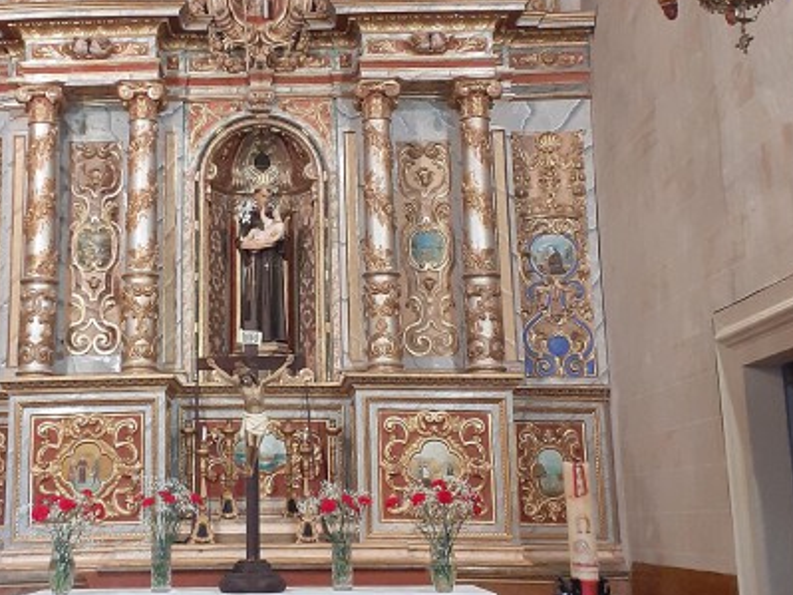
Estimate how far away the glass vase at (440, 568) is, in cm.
802.3
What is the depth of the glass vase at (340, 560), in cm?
850.0
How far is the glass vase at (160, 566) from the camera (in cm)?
849.2
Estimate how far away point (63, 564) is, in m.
7.926
